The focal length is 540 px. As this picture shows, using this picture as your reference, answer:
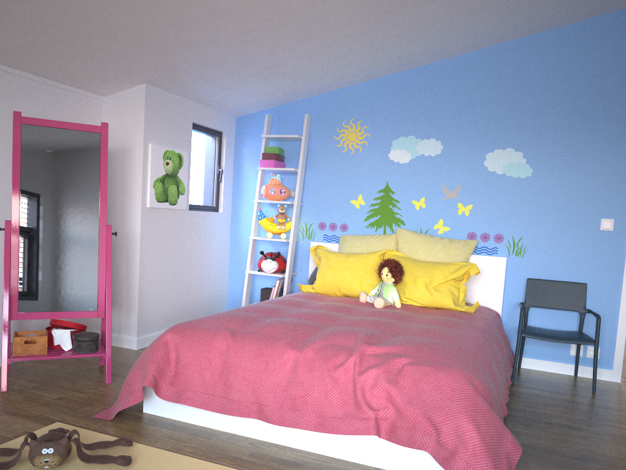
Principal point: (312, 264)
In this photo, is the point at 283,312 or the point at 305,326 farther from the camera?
the point at 283,312

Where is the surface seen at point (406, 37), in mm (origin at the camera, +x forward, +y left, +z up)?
(3562, -613, 1497)

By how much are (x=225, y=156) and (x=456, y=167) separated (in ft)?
6.41

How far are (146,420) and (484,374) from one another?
159cm

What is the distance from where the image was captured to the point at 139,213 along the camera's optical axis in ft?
12.3

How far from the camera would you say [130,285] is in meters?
3.83

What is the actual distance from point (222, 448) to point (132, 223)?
2015mm

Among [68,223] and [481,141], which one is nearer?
[68,223]

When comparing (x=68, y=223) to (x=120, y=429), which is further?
(x=68, y=223)

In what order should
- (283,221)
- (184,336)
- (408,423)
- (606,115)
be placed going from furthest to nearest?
(283,221), (606,115), (184,336), (408,423)

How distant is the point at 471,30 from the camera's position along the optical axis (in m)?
3.63

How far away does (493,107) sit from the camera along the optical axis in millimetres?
3988

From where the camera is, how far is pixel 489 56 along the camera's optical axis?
3.98 meters

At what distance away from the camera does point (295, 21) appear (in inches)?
122

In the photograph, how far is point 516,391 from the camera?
134 inches

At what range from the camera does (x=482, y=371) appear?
7.96ft

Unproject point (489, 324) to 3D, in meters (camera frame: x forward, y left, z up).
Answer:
(3.41, -1.11, -0.37)

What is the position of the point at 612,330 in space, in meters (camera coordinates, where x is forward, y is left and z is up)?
(3.78, -2.09, -0.46)

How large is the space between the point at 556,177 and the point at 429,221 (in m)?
0.94

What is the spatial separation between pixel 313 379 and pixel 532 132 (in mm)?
2673

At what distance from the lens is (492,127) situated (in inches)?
157

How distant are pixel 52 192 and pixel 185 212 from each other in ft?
4.19

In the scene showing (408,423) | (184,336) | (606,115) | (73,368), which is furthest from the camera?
(606,115)
